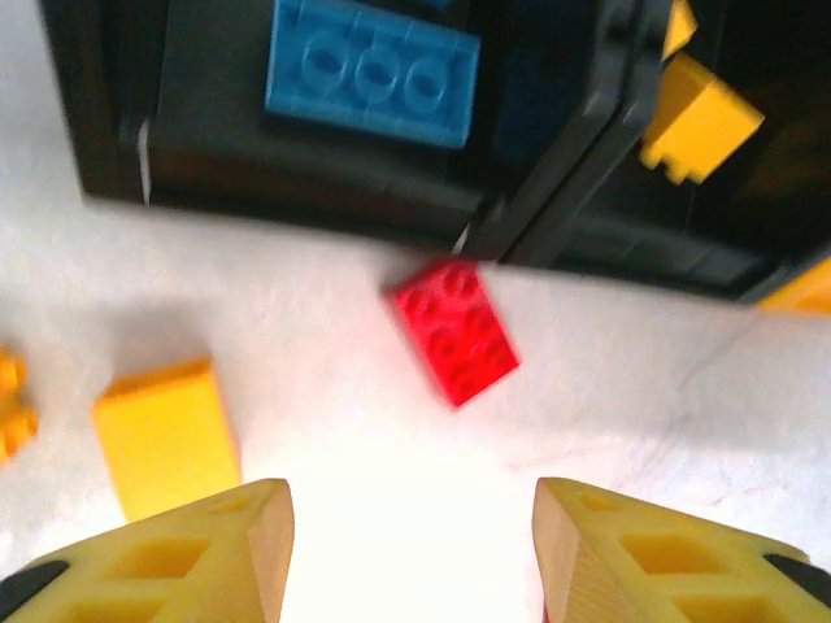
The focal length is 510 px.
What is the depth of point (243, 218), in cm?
14.1
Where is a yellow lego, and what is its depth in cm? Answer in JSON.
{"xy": [166, 435], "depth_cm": 14.0}
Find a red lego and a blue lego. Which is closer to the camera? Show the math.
Red lego: pixel (455, 331), depth ~ 17.9 cm
Blue lego: pixel (373, 72), depth ~ 15.4 cm
Comparison: 15.4 < 17.9
Closer to the camera: blue lego
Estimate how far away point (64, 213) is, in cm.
15.3
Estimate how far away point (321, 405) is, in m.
0.187
